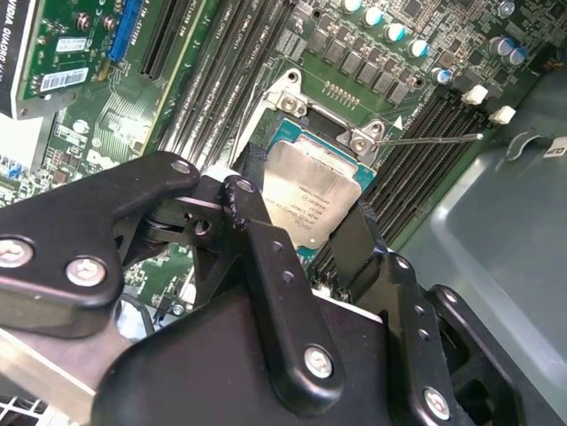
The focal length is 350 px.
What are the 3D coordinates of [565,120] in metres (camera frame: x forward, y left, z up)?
(0.168, -0.138, 0.044)

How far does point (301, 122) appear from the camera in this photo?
0.200 metres

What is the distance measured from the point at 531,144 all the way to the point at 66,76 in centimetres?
22.8

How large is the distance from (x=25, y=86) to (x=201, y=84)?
0.085 meters

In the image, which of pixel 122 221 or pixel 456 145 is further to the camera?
pixel 456 145

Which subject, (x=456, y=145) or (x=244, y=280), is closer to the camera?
(x=244, y=280)

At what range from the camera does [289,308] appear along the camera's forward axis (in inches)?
2.81

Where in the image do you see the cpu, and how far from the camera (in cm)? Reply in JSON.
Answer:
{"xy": [314, 190], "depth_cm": 14.9}

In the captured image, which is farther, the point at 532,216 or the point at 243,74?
the point at 243,74

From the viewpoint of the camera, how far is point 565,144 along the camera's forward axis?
16.3 cm

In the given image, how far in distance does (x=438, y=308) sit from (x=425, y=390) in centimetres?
4.7

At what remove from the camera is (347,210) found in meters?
0.154

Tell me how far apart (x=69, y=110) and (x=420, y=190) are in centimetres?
21.4

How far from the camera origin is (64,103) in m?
0.164

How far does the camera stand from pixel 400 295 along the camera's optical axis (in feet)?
0.328

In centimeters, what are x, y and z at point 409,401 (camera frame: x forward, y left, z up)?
(6.6, -2.4, -3.7)

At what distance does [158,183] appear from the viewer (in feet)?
0.311

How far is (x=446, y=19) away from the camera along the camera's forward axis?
0.179 meters
